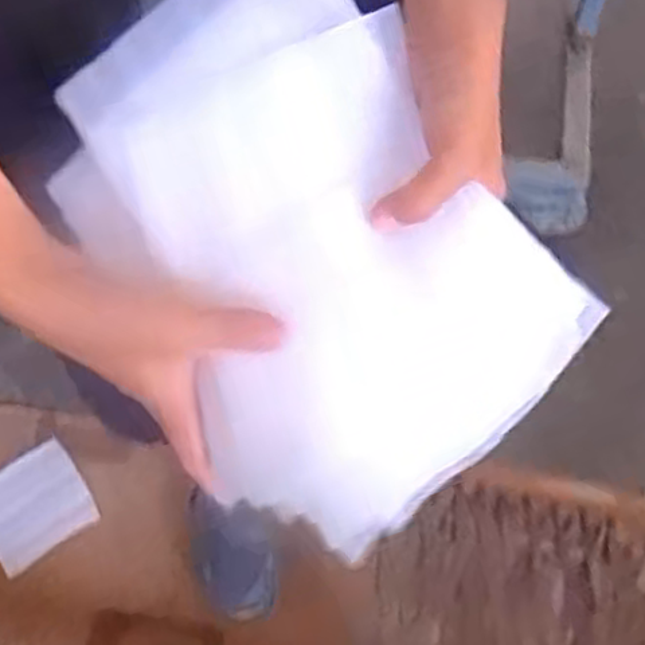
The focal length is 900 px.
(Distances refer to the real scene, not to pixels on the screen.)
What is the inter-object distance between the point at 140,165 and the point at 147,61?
51mm

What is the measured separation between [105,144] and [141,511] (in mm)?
612

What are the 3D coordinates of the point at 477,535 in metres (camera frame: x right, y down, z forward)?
(0.123, 0.167, 0.710)

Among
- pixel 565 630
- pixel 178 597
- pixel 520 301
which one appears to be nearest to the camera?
pixel 520 301

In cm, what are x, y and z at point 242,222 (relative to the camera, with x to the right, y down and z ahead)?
(-3.8, -4.8, 42.6)

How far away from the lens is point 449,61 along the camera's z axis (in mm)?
394

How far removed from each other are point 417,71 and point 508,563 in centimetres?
43.5

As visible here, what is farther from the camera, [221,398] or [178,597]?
[178,597]

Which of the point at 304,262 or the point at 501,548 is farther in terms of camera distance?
the point at 501,548

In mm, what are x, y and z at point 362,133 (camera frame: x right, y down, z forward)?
(19, -90, 424)

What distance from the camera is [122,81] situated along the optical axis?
1.416 feet

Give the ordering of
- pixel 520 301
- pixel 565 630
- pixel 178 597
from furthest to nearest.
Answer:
pixel 178 597 > pixel 565 630 > pixel 520 301

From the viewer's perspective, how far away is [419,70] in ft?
1.33

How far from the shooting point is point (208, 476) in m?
0.44

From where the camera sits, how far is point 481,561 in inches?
27.77

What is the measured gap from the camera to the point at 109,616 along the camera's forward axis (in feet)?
3.09

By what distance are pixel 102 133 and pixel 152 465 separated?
0.60 metres

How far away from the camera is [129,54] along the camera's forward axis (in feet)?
1.42

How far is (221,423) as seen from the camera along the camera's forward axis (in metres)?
0.42

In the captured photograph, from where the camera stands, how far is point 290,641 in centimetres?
93.7

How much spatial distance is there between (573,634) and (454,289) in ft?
1.28

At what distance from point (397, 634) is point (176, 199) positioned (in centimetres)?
41.0

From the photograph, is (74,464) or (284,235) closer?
(284,235)
